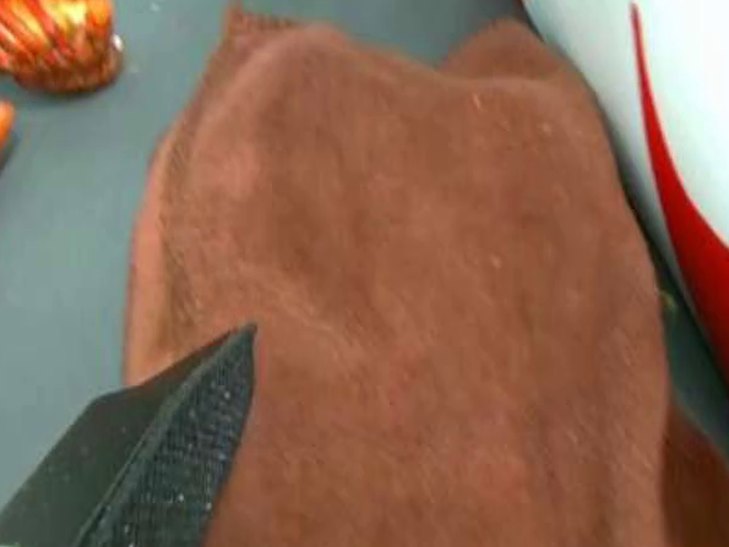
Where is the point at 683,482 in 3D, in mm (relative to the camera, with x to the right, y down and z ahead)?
(67, 33, 116)

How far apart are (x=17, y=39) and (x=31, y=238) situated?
2.20 inches

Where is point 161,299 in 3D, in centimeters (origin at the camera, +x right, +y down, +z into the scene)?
(-5.0, 0.5, 15.8)

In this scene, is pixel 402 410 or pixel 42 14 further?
pixel 42 14

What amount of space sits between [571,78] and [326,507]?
124 mm

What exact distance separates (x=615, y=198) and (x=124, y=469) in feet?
0.391

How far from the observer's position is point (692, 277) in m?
0.143

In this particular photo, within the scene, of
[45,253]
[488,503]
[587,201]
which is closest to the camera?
[488,503]

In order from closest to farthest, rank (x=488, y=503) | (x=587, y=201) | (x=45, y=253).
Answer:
(x=488, y=503) → (x=587, y=201) → (x=45, y=253)

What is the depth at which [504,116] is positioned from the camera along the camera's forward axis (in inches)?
6.38

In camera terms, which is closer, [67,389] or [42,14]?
[67,389]

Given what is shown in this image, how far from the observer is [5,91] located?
0.778 feet

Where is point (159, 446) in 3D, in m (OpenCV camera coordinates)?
(-0.028, 0.018, 0.087)

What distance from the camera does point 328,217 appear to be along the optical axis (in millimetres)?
154

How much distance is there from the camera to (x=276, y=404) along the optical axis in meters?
0.129

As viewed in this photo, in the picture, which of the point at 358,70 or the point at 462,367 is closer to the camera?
the point at 462,367

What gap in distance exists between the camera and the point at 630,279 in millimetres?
127

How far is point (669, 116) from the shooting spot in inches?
5.54

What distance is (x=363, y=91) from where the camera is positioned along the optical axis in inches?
6.68

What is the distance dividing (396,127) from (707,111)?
7.8 cm

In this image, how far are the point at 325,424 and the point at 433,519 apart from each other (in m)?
0.028

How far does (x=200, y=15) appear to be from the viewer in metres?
0.269
